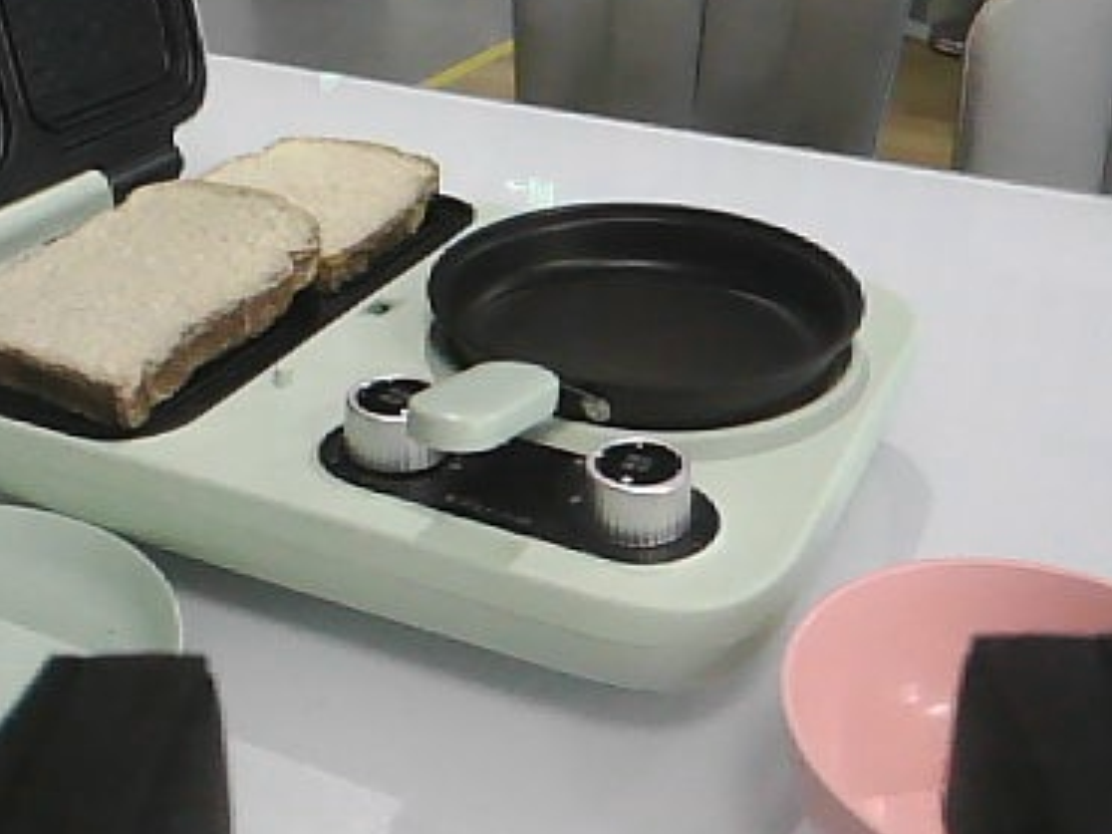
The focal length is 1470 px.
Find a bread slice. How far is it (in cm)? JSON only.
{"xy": [100, 318], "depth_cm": 51.9}
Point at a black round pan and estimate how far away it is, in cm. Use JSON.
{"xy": [697, 318], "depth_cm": 58.4}
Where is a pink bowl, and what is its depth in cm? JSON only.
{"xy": [871, 671], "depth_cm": 41.6}
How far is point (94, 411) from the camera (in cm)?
49.0
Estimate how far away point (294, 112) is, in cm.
97.8
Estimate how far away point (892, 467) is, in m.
0.594
